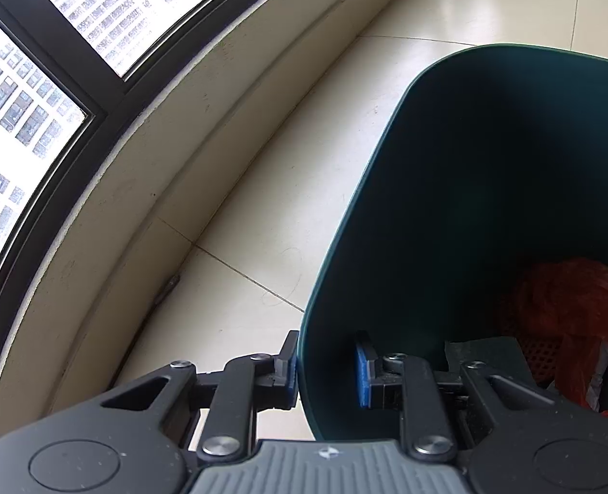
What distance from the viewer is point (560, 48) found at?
478 mm

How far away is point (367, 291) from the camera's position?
158mm

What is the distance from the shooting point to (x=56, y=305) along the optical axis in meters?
0.455

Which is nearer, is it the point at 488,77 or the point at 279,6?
the point at 488,77

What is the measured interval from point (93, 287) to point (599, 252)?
0.649 metres

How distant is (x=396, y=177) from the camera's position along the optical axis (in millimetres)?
163

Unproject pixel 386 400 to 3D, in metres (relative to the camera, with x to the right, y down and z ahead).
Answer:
(0.025, 0.046, 0.100)

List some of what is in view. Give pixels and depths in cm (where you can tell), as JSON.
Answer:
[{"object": "curved window sill", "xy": [138, 182]}, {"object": "red plastic bag", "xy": [581, 313], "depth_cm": 25.1}, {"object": "dark green trash bin", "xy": [427, 76]}]

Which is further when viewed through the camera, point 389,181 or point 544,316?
point 544,316

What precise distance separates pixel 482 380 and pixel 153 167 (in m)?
0.545

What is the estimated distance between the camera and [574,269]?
0.851 feet

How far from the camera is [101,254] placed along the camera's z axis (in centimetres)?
49.5

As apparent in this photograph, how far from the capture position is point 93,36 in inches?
16.79

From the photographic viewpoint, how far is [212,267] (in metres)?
0.564

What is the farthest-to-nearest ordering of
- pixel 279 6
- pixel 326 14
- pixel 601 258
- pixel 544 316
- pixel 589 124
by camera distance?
pixel 326 14 > pixel 279 6 > pixel 544 316 > pixel 601 258 > pixel 589 124

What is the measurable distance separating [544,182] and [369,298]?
0.164 m

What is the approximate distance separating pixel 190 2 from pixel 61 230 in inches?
17.55

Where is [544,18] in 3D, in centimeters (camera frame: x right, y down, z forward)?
(50.9, -50.4, 52.9)
